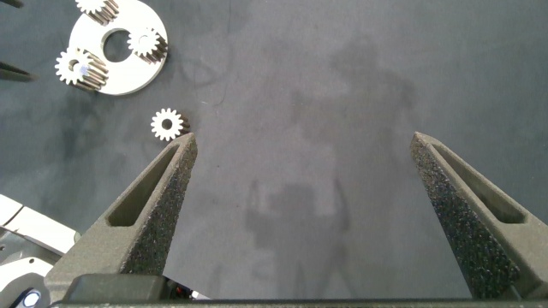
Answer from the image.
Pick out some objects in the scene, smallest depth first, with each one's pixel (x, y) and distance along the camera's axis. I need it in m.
white plastic gear: [77, 67]; 0.352 m
white plastic gear: [172, 116]; 0.354 m
white plastic gear: [146, 44]; 0.357 m
white ring plate: [129, 75]; 0.379 m

